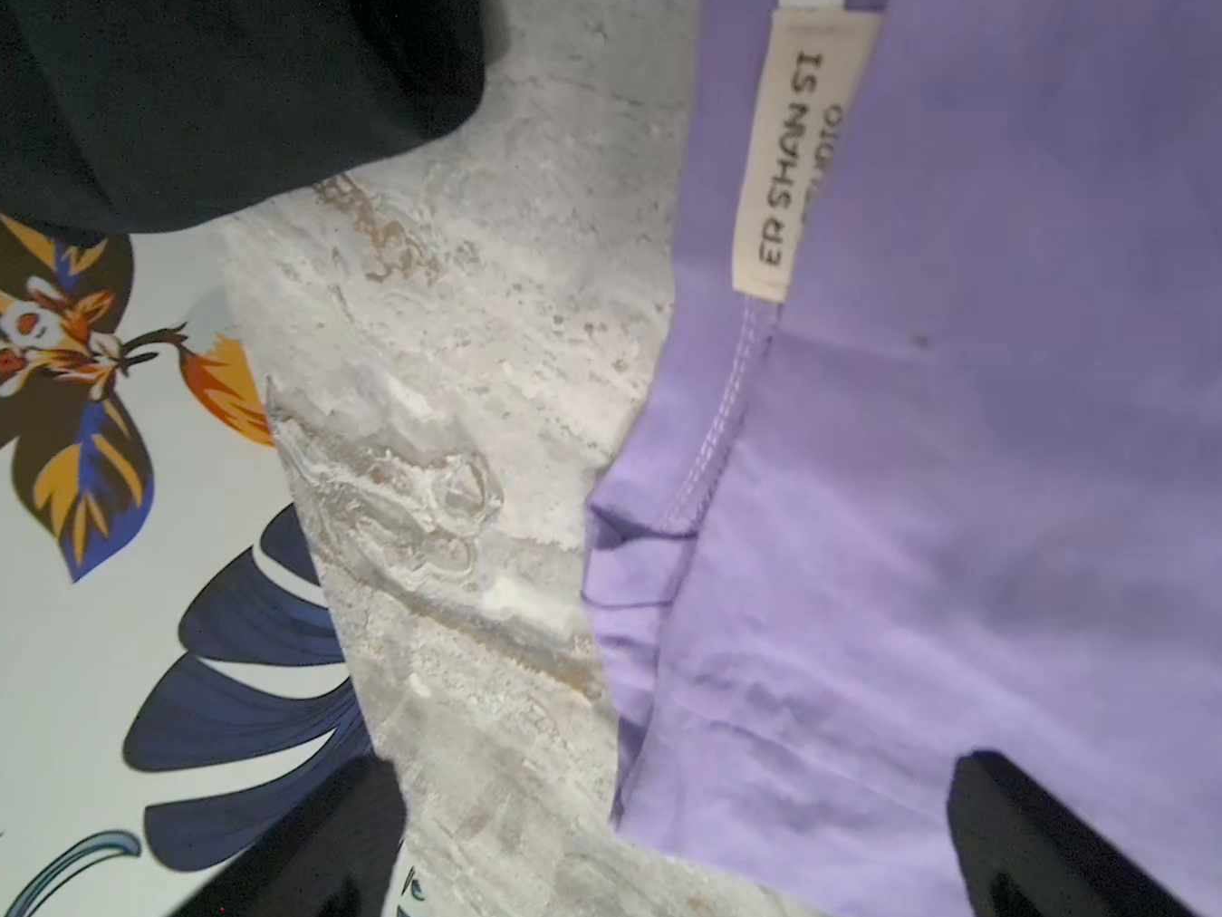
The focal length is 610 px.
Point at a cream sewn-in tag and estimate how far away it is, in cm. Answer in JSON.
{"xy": [824, 41], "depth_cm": 9.2}
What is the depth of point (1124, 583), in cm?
10.0
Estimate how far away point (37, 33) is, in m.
0.135
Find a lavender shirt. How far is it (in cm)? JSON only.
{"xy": [1108, 494], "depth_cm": 9.6}
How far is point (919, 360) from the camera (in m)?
0.102
